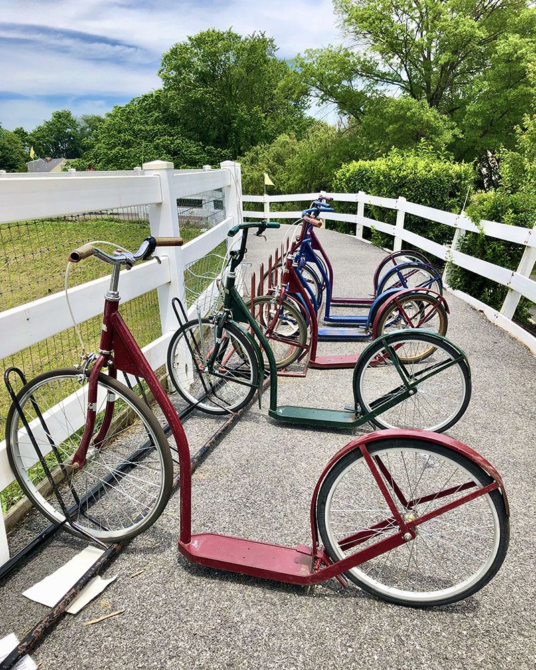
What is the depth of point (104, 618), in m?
1.896
